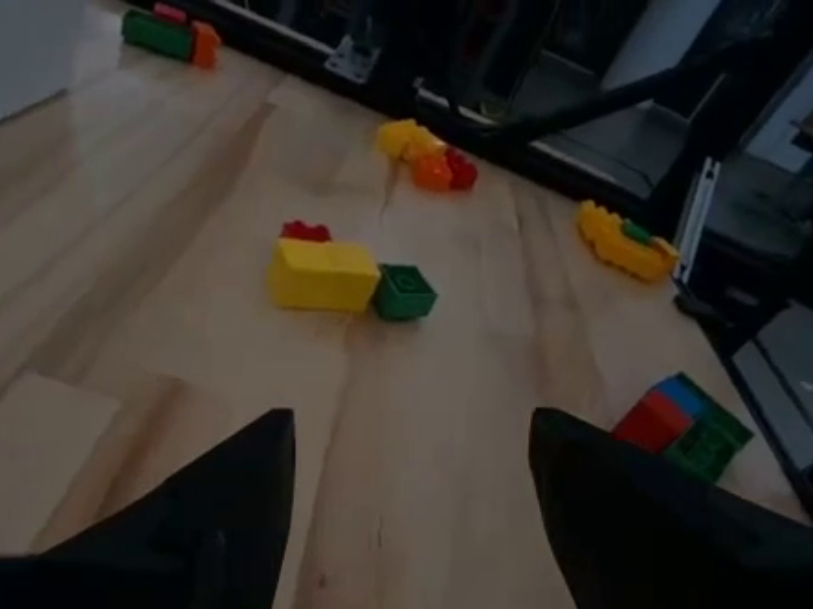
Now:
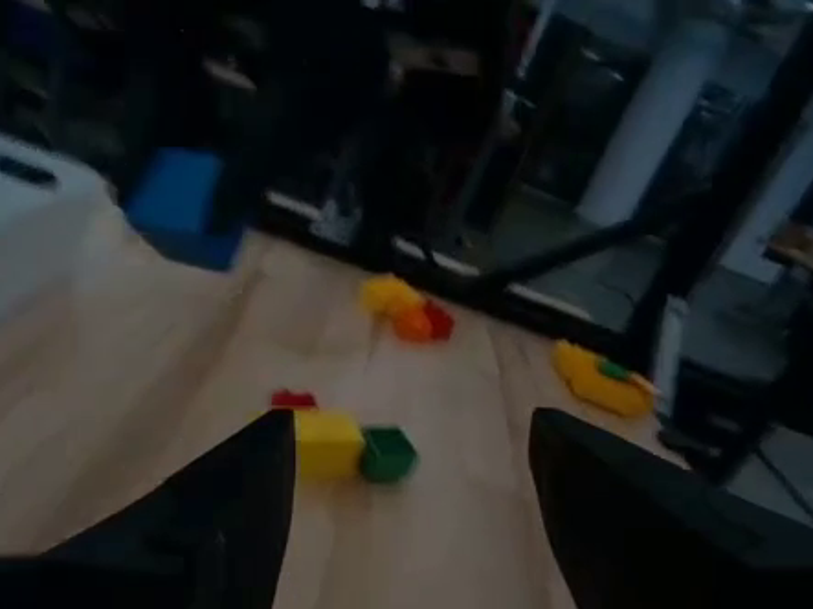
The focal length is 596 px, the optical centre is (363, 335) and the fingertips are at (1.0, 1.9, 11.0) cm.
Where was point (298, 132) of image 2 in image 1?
out of view
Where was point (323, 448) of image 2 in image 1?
[338, 279]
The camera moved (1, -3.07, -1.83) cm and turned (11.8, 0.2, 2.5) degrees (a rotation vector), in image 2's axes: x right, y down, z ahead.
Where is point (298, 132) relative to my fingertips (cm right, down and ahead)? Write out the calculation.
Match in image 1: out of view, so can't triangulate
Depth by eye ≈ 20.7 cm
Right of the camera = (x − centre x) × depth ÷ focal length = (298 − 363) × 20.7 ÷ 596 = -2.3 cm
Down from the camera = (y − centre y) × depth ÷ focal length = (132 − 335) × 20.7 ÷ 596 = -7.1 cm
Offset = (right, down, depth) − fingertips = (-2.3, -7.1, 20.7) − (1.0, 1.9, 11.0) = (-3.3, -9.0, 9.7) cm
Is that point where the fingertips would close? no
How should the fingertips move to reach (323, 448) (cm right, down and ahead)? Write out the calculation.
Match in image 1: (338, 279)
Lens distortion: small
With the camera's turn undone = (338, 279) rotated by (-11.8, -0.2, -2.5) degrees = (336, 403)
Shift in y = 403 − 448 = -45 px
Pixels from centre = 403 − 335 = 68 px
Depth = (focal length × move down − pixels from centre × move ahead) ÷ shift = (596 × (-3.07) − 68 × (-1.83)) ÷ (-45) = (-1829.72 − (-124.44)) ÷ (-45) = -1705.28 ÷ (-45) = 37.9 cm
Right of the camera = (x − centre x) × depth ÷ focal length = (323 − 363) × 37.9 ÷ 596 = -2.5 cm
Down from the camera = (y − centre y) × depth ÷ focal length = (448 − 335) × 37.9 ÷ 596 = 7.2 cm
Offset = (right, down, depth) − fingertips = (-2.5, 7.2, 37.9) − (1.0, 1.9, 11.0) = (-3.5, 5.3, 26.9) cm
Is that point where the fingertips would close? no
